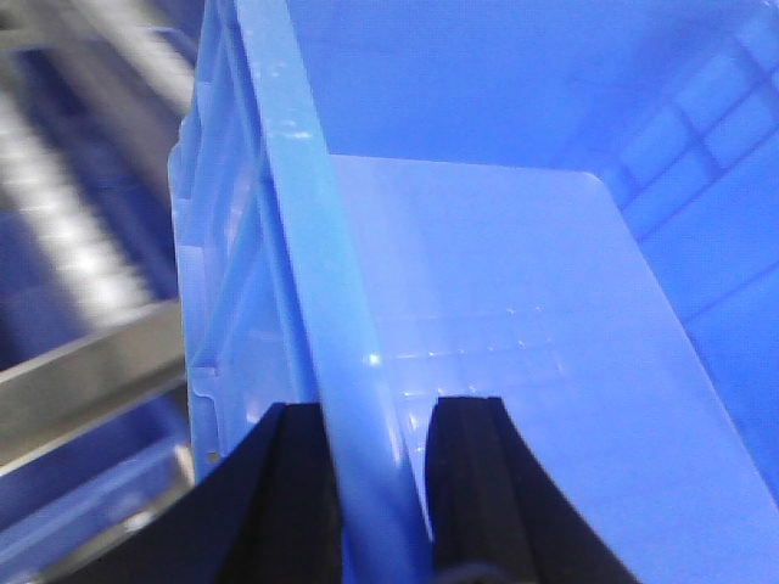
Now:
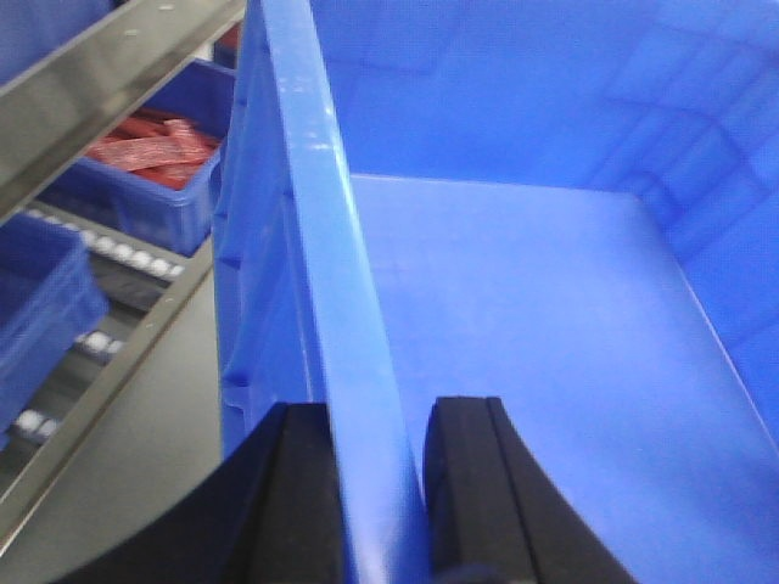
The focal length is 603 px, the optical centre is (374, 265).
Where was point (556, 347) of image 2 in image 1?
[527, 325]
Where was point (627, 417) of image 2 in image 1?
[594, 391]
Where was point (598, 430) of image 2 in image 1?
[565, 402]
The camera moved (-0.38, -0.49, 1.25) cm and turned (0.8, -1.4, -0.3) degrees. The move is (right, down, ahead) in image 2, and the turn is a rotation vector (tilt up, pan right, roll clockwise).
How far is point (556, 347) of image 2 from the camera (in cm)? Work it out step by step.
In image 1: (527, 325)
Lens distortion: small
With the camera's turn undone = (527, 325) rotated by (-0.8, 1.4, 0.3) degrees = (543, 335)
Parallax in x = 543 − 556 = -13 px
Pixels from centre = 543 − 374 = 169 px
Depth = (focal length × move right − pixels from centre × move ahead) ÷ parallax = (603 × (-0.38) − 169 × 1.25) ÷ (-13) = (-229.14 − 211.25) ÷ (-13) = -440.39 ÷ (-13) = 33.9 cm
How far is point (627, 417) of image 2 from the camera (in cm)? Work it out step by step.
In image 1: (594, 391)
Lens distortion: small
With the camera's turn undone = (594, 391) rotated by (-0.8, 1.4, 0.3) degrees = (611, 402)
Parallax in x = 611 − 627 = -16 px
Pixels from centre = 611 − 374 = 237 px
Depth = (focal length × move right − pixels from centre × move ahead) ÷ parallax = (603 × (-0.38) − 237 × 1.25) ÷ (-16) = (-229.14 − 296.25) ÷ (-16) = -525.39 ÷ (-16) = 32.8 cm
